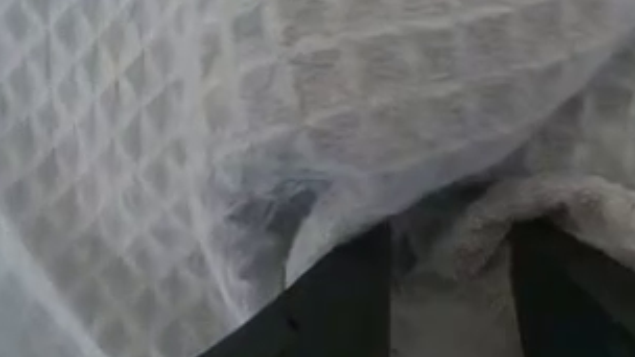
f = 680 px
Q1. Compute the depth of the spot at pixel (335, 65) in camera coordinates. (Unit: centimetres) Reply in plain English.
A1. The distance from the camera to the spot at pixel (335, 65) is 9.4 centimetres.

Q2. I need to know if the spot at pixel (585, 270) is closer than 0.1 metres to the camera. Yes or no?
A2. yes

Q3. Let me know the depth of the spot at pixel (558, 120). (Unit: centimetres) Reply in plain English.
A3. Relative to the camera, the spot at pixel (558, 120) sits at a depth of 9.6 centimetres.

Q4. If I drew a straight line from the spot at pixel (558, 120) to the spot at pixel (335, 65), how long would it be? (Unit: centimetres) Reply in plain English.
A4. The distance of the spot at pixel (558, 120) from the spot at pixel (335, 65) is about 3.3 centimetres.

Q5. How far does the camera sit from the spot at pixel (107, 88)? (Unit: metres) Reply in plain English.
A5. The z-distance from the camera to the spot at pixel (107, 88) is 0.118 metres.

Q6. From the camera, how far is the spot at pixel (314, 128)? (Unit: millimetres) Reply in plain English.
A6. From the lens, the spot at pixel (314, 128) is about 97 millimetres away.

